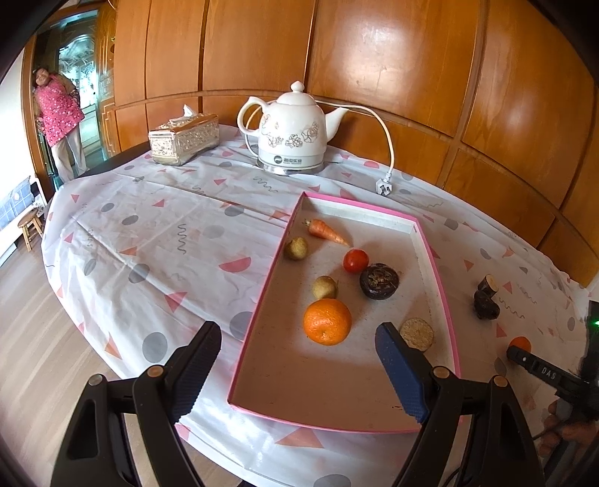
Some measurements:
Of the statements the carrot is nearer or the tan disc is nearer, regarding closeness to the lens, which one is an error?
1) the tan disc is nearer
2) the carrot is nearer
2) the carrot is nearer
For someone behind the camera facing the same way, is the tan disc on their left-hand side?
1) yes
2) no
2) no
Which direction word would mislead someone about where the tan disc is relative to the white kettle, left or right?
1) left
2) right
1) left
With focus locked on the white kettle, does the tan disc sit in front of the focus or behind the focus?
1) behind the focus
2) in front of the focus
2) in front of the focus
Suppose a fan blew on the silver tissue box at pixel <184, 139> from the side that faces the centre of the picture. Which way would it get pushed, left or right?
1) right
2) left
2) left
